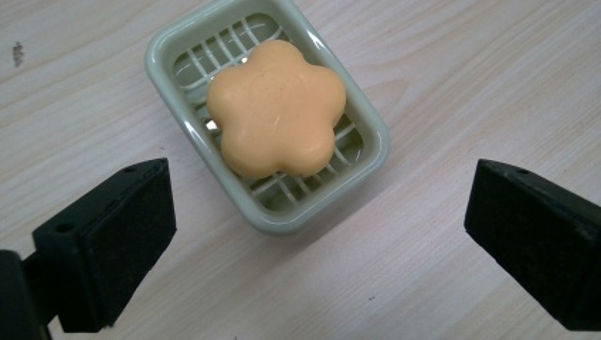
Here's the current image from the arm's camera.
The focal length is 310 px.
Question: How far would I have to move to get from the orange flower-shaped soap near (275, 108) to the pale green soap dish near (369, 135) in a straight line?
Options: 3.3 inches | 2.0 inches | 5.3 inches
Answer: 2.0 inches

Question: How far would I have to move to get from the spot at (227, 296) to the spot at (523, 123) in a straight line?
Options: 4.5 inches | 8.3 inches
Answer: 8.3 inches

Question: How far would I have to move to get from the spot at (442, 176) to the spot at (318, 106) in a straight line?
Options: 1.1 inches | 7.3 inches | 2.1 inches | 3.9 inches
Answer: 3.9 inches

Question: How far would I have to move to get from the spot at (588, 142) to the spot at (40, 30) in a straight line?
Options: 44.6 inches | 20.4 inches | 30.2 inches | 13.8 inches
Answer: 13.8 inches

